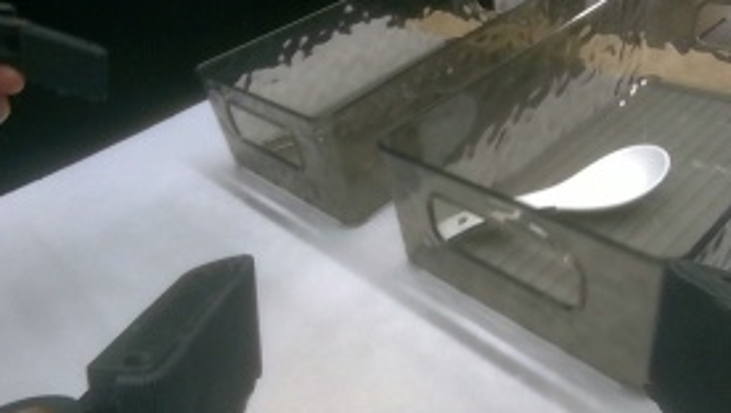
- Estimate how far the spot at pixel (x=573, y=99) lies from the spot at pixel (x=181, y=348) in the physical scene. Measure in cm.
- Approximately 36.1 centimetres.
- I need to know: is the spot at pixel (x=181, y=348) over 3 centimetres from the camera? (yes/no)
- Yes.
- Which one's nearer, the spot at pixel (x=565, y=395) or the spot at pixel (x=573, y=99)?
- The spot at pixel (x=565, y=395).
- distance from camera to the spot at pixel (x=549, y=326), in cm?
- Approximately 24.5 centimetres.
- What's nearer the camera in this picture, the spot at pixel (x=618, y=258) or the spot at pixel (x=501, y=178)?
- The spot at pixel (x=618, y=258).
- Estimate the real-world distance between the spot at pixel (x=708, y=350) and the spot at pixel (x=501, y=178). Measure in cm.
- Approximately 28.6 centimetres.
